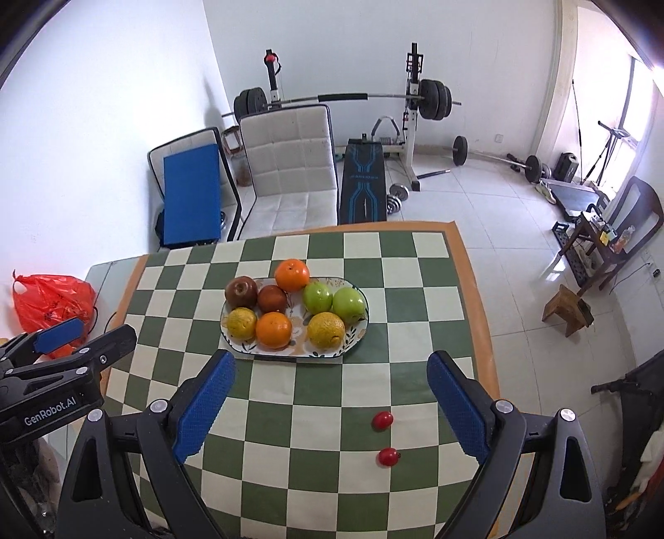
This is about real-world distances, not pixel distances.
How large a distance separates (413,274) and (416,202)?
1.406 m

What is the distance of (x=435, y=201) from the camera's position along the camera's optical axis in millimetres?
1720

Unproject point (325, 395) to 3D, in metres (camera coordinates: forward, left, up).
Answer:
(0.396, 0.007, -0.189)

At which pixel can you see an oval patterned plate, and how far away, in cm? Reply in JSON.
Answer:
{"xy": [357, 336], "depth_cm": 42.8}

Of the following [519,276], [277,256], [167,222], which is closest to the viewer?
[277,256]

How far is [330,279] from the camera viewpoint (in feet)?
1.608

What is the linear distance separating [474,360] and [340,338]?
253mm

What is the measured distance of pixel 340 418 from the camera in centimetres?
37.2

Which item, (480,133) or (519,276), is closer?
(519,276)

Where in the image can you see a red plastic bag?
(52, 300)

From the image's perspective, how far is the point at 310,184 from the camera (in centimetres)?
114.7

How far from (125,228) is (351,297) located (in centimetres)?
106.7

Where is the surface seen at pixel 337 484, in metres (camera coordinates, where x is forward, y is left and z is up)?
(0.309, -0.012, -0.318)

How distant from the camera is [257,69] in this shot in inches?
57.74

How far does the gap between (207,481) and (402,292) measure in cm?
52.1

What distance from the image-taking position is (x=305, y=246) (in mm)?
578

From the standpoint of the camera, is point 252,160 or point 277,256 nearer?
point 277,256

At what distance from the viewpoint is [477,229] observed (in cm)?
154.2

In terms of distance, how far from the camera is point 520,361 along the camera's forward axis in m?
1.022
